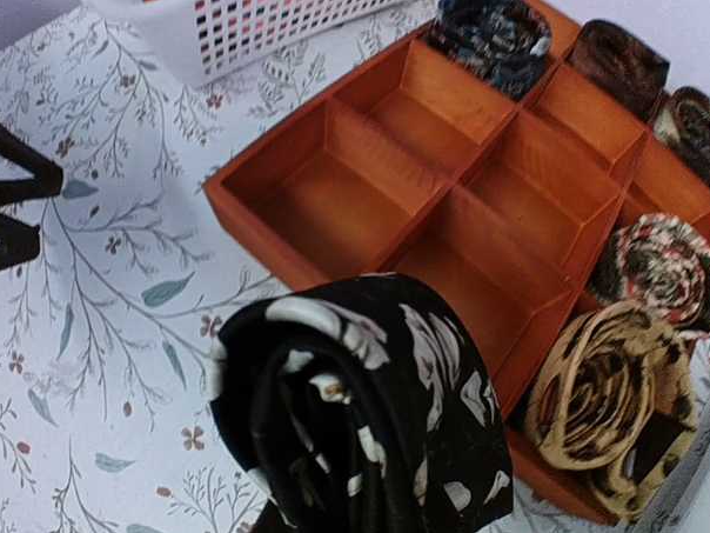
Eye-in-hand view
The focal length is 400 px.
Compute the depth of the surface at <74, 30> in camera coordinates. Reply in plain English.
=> Relative to the camera, the surface at <74, 30> sits at a depth of 29.9 centimetres.
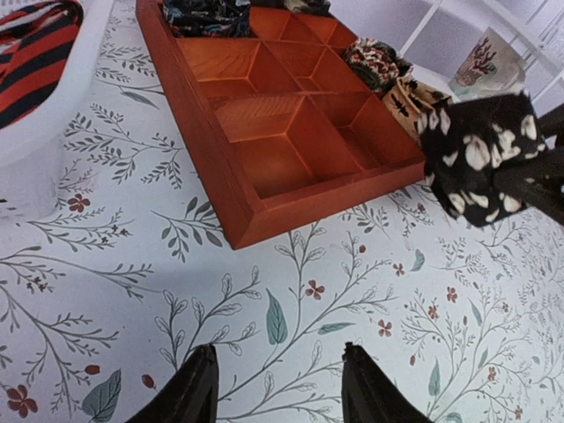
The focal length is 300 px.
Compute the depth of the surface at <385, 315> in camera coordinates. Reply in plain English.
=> Relative to the camera, the surface at <385, 315> sits at a depth of 20.4 centimetres.
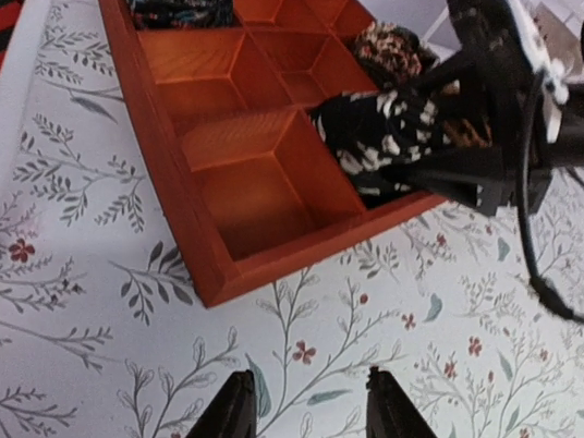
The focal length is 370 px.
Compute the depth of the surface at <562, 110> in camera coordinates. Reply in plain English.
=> Relative to the camera, the surface at <562, 110> sits at a depth of 16.5 centimetres.
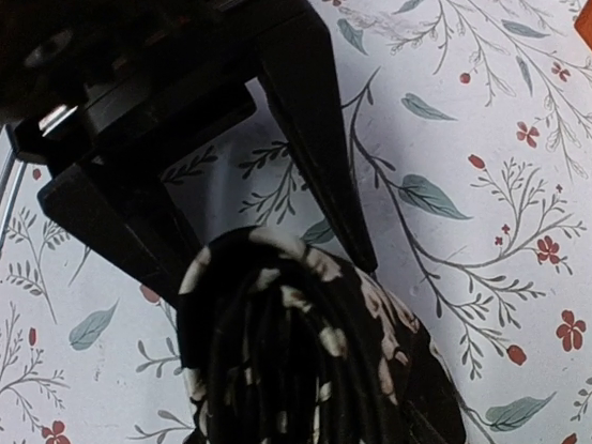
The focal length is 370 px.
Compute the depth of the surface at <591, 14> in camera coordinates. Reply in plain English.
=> Relative to the camera, the surface at <591, 14> sits at a depth of 15.4 centimetres.
